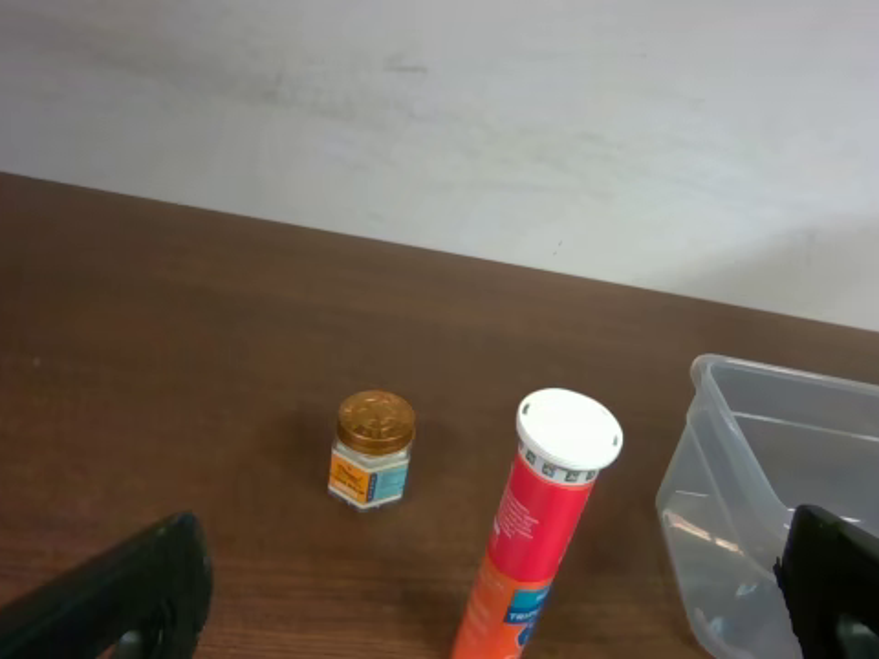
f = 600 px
**Which is the smaller object in reality, the small gold-lidded jar or the white cap at <566, 427>?**
The white cap

**Across the image, toward the small gold-lidded jar, which way does the white cap at <566, 427> need to go? Left or right?**
Left

**Tell me whether the white cap at <566, 427> has to head closer to the camera or farther from the camera to reach the small gold-lidded jar.**
Farther

